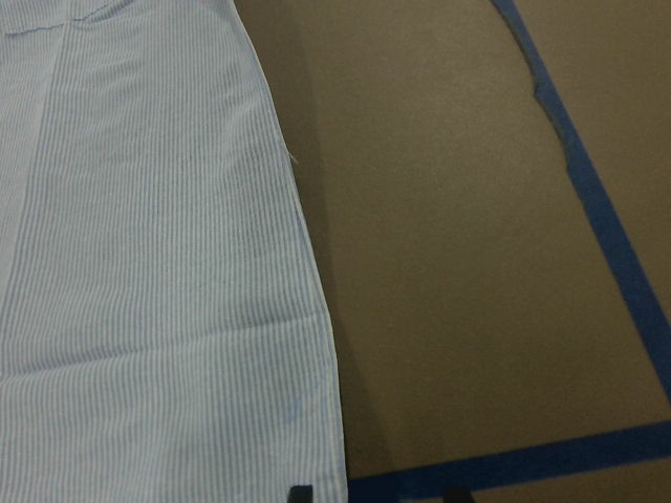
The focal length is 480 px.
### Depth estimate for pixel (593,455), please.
15.1 cm

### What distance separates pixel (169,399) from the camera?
19.5 cm

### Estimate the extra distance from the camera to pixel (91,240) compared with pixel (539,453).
8.6 cm

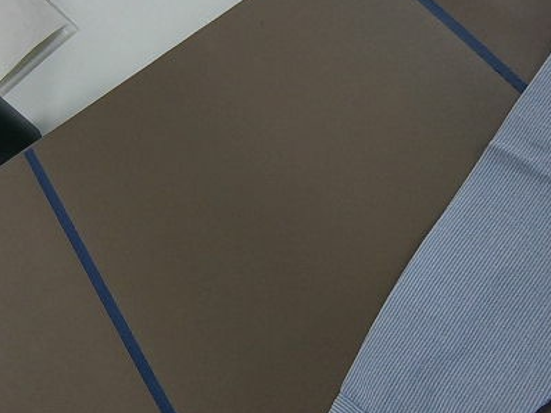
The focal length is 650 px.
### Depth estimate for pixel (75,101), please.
78.9 cm

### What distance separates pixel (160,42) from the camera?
79.7 cm

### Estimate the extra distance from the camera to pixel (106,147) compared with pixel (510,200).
10.9 cm

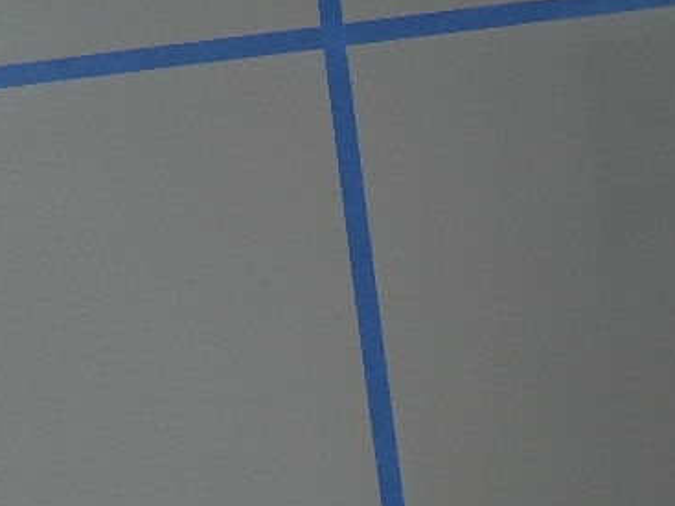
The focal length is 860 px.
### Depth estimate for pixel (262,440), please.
36.7 cm

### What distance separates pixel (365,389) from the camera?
36.9 cm

